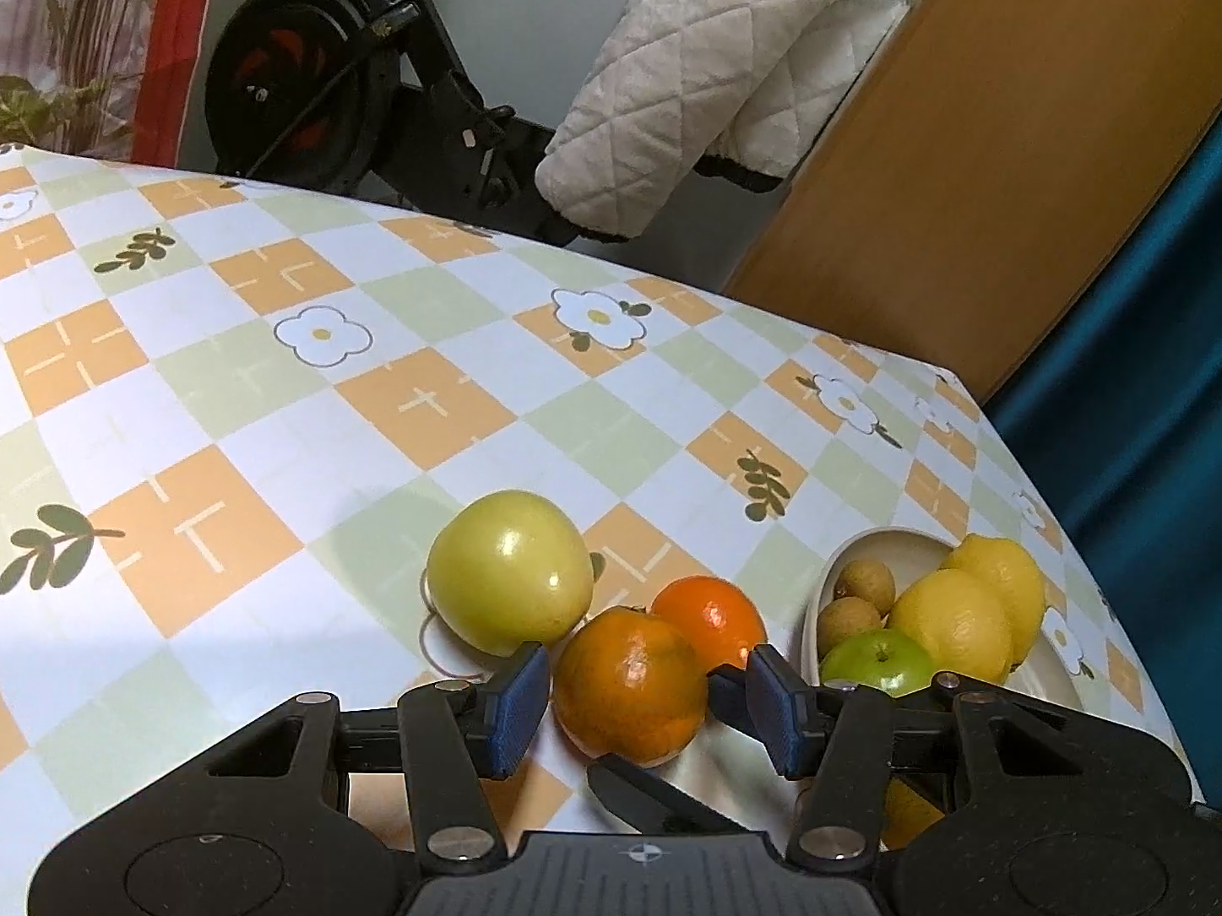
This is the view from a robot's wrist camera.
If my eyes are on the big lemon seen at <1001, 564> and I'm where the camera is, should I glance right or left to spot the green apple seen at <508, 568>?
left

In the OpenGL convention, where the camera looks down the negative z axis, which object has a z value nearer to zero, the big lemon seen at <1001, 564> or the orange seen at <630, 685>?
the orange

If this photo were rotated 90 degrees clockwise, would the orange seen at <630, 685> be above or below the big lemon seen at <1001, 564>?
above

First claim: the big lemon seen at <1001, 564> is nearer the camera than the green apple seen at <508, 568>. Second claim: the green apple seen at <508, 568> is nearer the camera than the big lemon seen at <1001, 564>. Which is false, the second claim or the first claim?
the first claim

